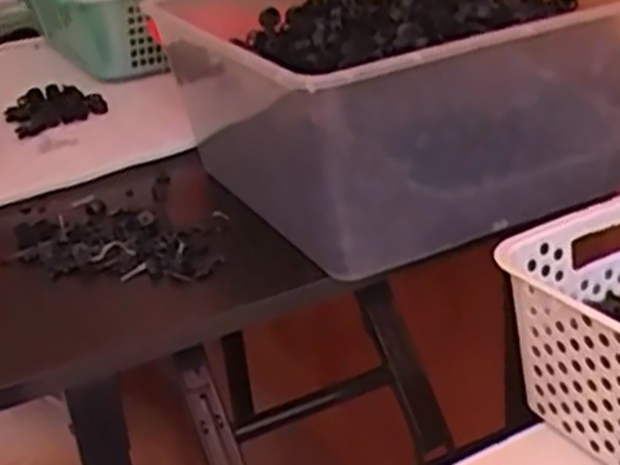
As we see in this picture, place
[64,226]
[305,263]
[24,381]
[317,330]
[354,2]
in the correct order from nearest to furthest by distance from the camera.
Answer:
[24,381]
[305,263]
[64,226]
[354,2]
[317,330]

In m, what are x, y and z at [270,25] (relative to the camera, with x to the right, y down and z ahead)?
(-0.033, -0.172, 0.745)

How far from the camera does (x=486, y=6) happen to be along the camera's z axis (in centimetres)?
70.0

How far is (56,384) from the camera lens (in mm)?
525

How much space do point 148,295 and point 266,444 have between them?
7.03 inches

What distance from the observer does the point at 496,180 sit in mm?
597

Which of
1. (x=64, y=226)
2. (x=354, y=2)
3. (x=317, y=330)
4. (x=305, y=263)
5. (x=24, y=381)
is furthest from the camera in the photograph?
(x=317, y=330)

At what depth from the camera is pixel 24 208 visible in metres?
0.72

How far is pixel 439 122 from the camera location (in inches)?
20.79

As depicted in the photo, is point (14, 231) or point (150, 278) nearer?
point (150, 278)

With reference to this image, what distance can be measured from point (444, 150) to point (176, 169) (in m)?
0.30

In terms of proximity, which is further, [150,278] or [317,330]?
[317,330]

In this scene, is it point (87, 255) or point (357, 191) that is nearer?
point (357, 191)

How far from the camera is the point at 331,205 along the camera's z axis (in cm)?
54.4

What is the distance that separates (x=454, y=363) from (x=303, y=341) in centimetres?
60.9

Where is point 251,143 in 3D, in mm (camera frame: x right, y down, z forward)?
(-48, -73, 734)

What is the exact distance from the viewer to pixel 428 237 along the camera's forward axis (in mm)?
579

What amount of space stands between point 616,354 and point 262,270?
22.9 cm

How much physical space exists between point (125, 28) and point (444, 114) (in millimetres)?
502

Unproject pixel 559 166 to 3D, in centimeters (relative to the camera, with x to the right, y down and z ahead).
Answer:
(17.3, -4.6, 63.2)

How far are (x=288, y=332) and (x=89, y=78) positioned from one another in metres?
0.61

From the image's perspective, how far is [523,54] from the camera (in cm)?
53.6

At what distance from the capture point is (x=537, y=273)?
58.1cm
